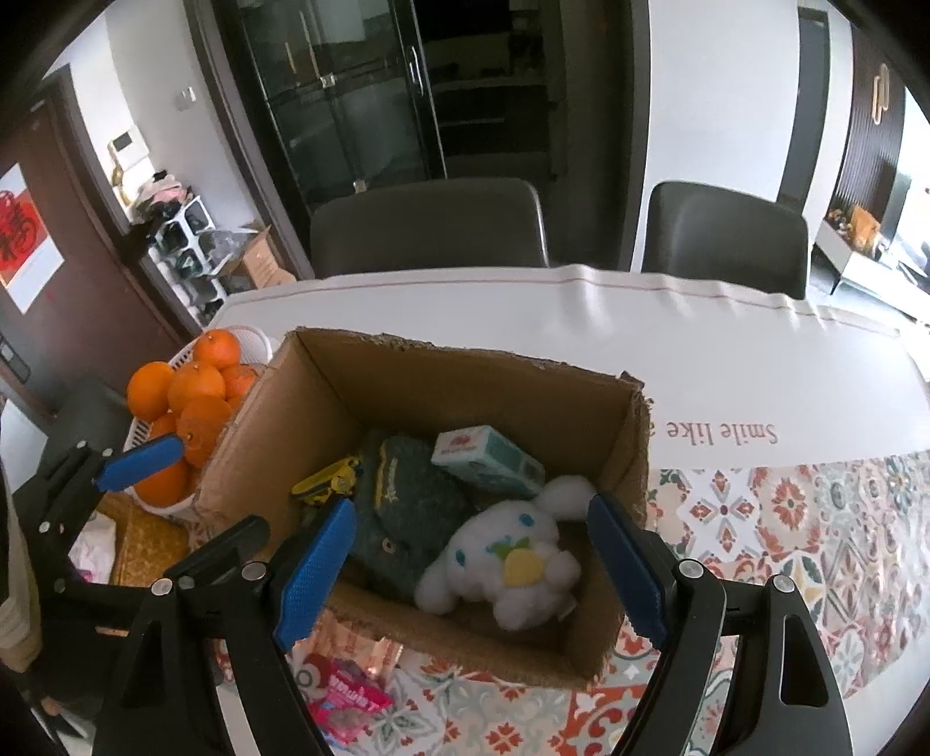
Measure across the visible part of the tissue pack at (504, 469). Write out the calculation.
Physical size ≈ 8.5 cm
Opposite edges: (440, 433), (541, 490)
Size in the image = sqrt((541 - 440)^2 + (490 - 433)^2) = 116 px
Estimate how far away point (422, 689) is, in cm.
21.1
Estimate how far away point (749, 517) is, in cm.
24.5
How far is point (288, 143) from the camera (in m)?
1.057
